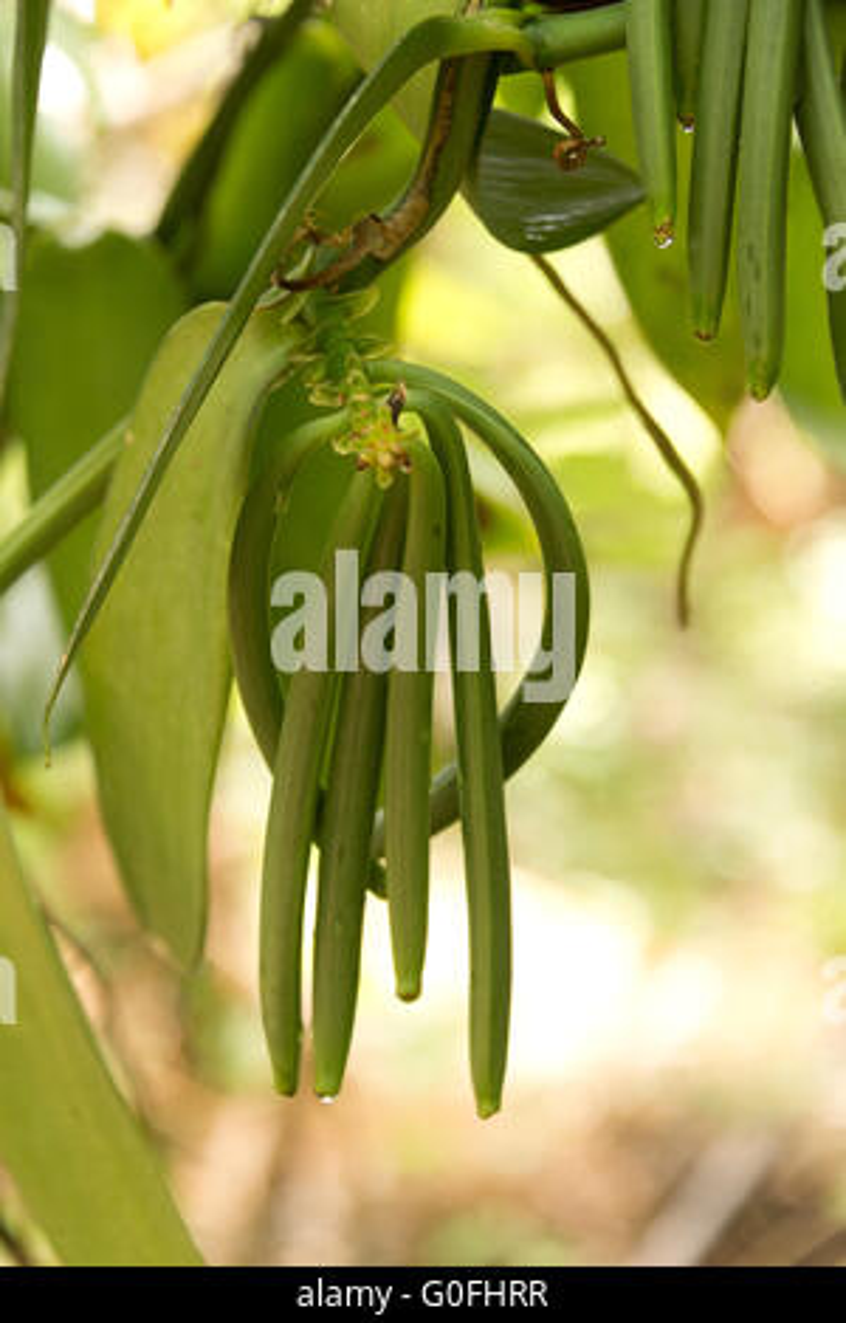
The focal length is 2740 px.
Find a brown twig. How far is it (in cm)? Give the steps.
Pixel: (650, 427)
Opposite edges: (540, 255), (689, 622)
Apparent size = sqrt((689 - 540)^2 + (622 - 255)^2) = 396 px
True size ≈ 10.0 cm
Distance = focal length * true size / apparent size = 2740 * 10.0 / 396 = 69.2 cm
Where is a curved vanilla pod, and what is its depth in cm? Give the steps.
Pixel: (477, 771)
Opposite edges: (432, 399), (494, 1110)
Apparent size = sqrt((494 - 432)^2 + (1110 - 399)^2) = 714 px
True size ≈ 15.2 cm
Distance = focal length * true size / apparent size = 2740 * 15.2 / 714 = 58.3 cm
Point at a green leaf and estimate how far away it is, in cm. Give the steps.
Pixel: (176, 627)
Opposite edges: (148, 926), (210, 306)
Apparent size = sqrt((210 - 148)^2 + (926 - 306)^2) = 623 px
True size ≈ 14.5 cm
Distance = focal length * true size / apparent size = 2740 * 14.5 / 623 = 63.8 cm
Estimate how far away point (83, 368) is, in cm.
81.5
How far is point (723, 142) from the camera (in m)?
0.558
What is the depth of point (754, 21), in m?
0.562
